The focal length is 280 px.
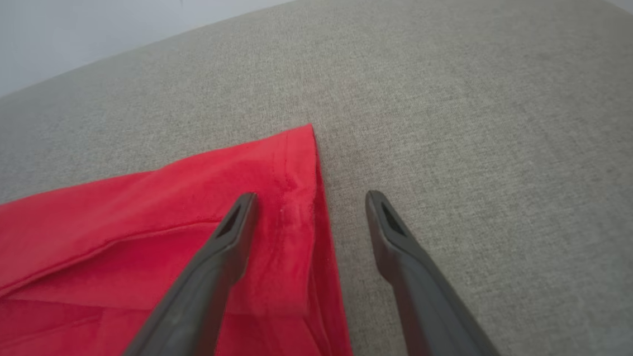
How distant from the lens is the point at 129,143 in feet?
0.565

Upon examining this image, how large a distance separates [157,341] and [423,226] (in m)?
0.099

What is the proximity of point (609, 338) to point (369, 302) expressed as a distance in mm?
79

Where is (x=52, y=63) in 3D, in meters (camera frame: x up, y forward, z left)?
(0.201, 0.459, 0.465)

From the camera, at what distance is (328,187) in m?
0.132

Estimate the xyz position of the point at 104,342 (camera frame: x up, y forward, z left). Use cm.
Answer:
(-6.7, 11.0, 8.6)

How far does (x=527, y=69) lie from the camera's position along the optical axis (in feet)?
0.520

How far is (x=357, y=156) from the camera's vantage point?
14.0 centimetres

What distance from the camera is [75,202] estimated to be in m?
0.149

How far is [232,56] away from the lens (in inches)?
8.58

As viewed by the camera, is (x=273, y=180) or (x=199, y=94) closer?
(x=273, y=180)

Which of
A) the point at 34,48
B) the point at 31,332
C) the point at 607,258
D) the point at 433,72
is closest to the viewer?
the point at 607,258

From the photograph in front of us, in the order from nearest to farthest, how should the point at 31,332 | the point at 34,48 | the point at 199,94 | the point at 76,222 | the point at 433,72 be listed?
the point at 31,332 → the point at 76,222 → the point at 433,72 → the point at 199,94 → the point at 34,48

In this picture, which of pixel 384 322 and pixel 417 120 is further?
pixel 417 120

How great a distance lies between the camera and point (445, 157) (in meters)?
0.132

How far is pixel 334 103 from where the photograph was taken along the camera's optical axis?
0.166 meters

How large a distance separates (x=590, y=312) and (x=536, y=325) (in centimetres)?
2.0

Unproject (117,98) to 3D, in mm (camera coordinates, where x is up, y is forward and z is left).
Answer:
(61, 207, 153)

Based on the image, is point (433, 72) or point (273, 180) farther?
point (433, 72)

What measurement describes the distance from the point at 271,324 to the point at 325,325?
0.065 ft

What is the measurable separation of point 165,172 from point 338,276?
102 millimetres

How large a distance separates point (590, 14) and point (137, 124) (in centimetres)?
33.6

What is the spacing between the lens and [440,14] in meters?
0.213
